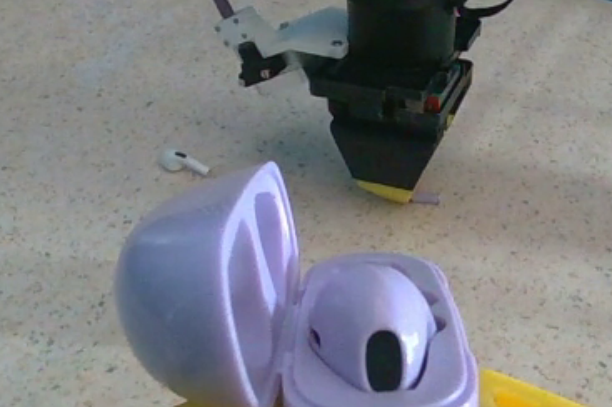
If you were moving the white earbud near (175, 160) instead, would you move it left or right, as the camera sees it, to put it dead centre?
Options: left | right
right
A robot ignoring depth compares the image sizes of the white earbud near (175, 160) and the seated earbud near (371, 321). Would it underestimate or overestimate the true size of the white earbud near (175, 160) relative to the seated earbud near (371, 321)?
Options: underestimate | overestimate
underestimate
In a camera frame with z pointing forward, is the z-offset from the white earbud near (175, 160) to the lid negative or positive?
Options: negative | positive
negative
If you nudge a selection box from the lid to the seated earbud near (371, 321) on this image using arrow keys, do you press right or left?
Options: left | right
right
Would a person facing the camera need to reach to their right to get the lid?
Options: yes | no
yes
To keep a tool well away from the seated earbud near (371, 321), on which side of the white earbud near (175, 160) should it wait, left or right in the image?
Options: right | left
left
